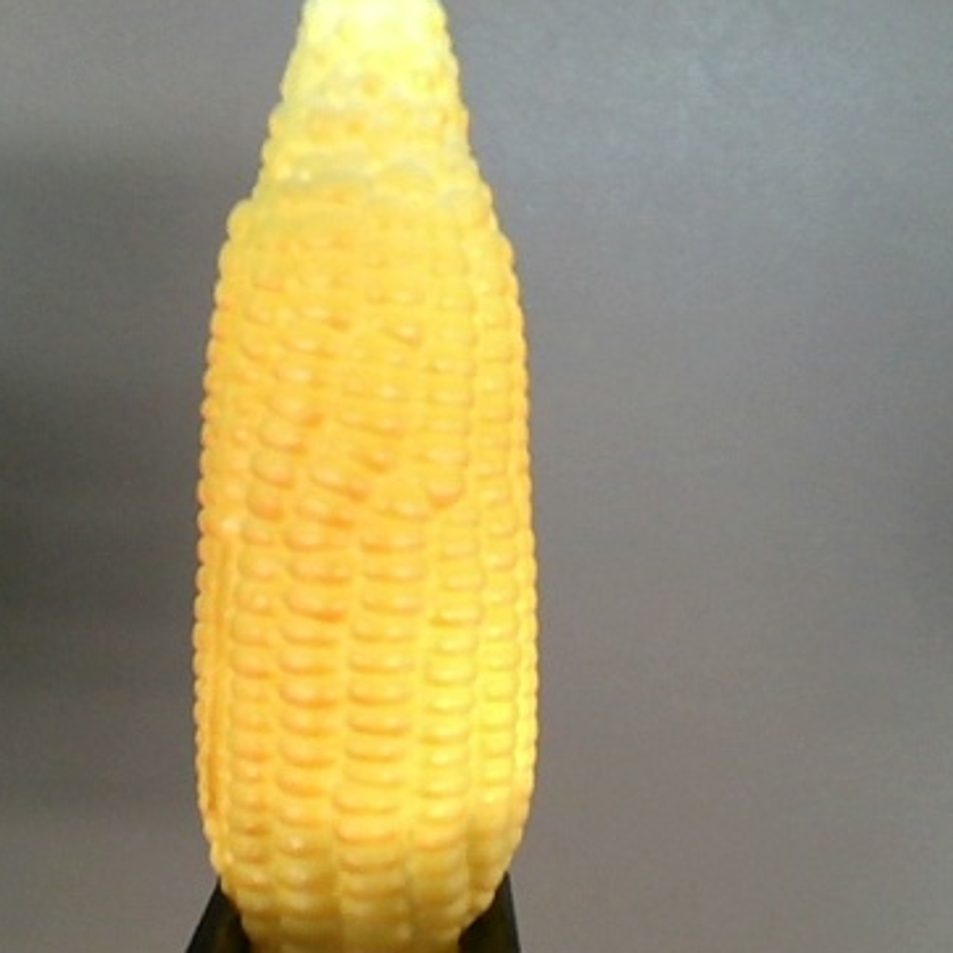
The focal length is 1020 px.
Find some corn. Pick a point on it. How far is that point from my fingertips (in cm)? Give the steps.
Where the fingertips would meet: pixel (365, 920), depth ≈ 16.4 cm
Corn: pixel (364, 630), depth ≈ 12.3 cm
Forward = object depth - fingertip depth = 12.3 - 16.4 = -4.1 cm
Right of the fingertips ≈ 0.3 cm
Down from the fingertips ≈ -5.0 cm
Total distance = √(forward² + right² + down²) = √((-4.1)² + 0.3² + (-5.0)²) = 6.5 cm
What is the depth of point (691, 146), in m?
0.372
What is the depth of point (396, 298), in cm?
12.1
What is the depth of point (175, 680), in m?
0.443
